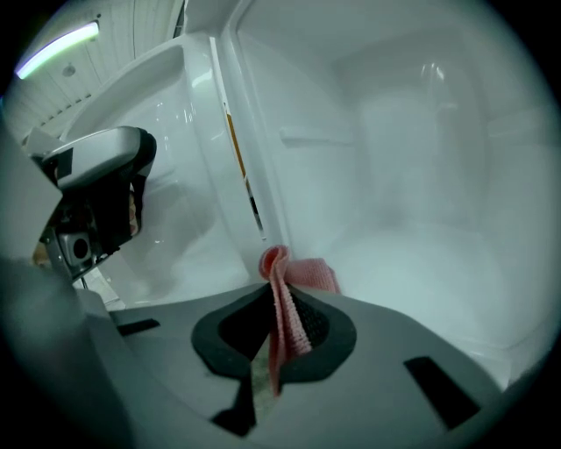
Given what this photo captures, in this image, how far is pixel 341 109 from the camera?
14.9 centimetres

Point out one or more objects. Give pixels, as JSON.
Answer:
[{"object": "back wall", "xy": [412, 132]}, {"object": "pink cloth", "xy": [295, 273]}, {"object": "unwiped floor", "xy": [422, 264]}]

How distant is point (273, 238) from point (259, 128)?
0.376 ft

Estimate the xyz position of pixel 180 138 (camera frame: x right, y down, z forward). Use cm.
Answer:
(-12.0, -9.9, 12.0)

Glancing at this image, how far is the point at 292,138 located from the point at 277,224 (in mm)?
90

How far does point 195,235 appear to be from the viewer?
0.153m

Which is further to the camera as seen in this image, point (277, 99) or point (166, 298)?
point (166, 298)

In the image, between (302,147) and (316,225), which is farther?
(316,225)

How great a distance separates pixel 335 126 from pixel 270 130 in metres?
0.101

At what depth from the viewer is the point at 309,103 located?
123 mm

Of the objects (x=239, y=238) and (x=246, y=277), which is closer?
(x=239, y=238)

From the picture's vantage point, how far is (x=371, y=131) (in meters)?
0.149

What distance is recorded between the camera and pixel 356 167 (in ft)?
0.582

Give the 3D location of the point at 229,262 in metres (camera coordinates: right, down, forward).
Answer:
(-0.071, 0.058, 0.172)

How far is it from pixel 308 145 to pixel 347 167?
0.245 ft

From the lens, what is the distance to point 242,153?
0.125 meters

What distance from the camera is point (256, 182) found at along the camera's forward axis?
13.2cm

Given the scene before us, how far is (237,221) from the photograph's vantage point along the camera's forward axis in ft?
0.453
